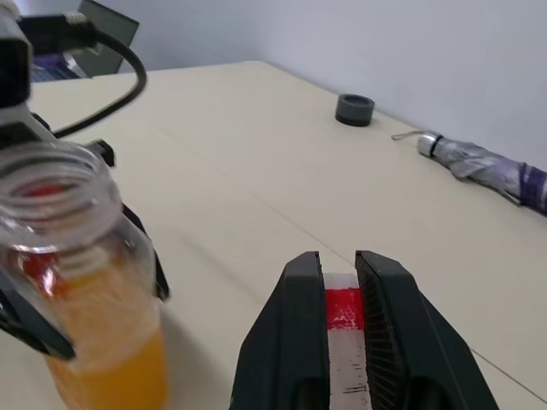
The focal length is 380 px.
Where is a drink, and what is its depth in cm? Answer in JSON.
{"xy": [110, 375], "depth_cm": 16.8}
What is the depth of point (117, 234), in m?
0.138
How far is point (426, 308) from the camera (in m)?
0.070
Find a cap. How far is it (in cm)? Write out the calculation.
Position in the image: (355, 112)
Opposite edges: (337, 106), (371, 114)
Apparent size = √((371 − 337)² + (114 − 106)²) = 35 px
Real size ≈ 6.0 cm
Depth = focal length × real size / apparent size = 380 × 6.0 / 35 = 65.1 cm
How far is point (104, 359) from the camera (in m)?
0.158
